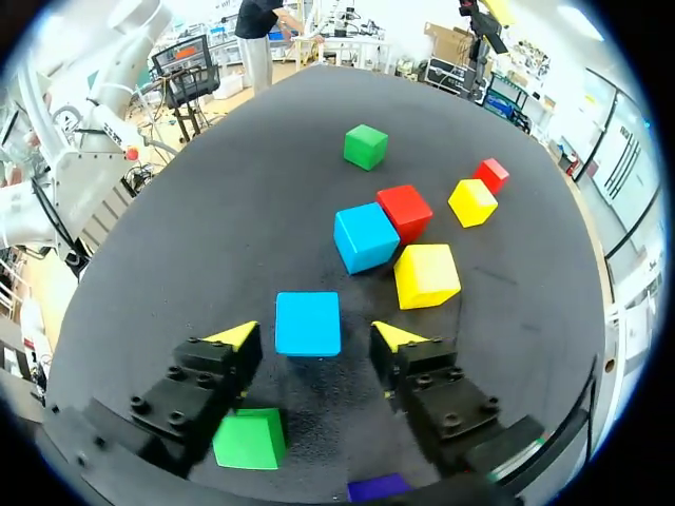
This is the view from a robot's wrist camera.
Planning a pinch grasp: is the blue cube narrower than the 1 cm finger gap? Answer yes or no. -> No.
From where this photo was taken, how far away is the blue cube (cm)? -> About 9.7 cm.
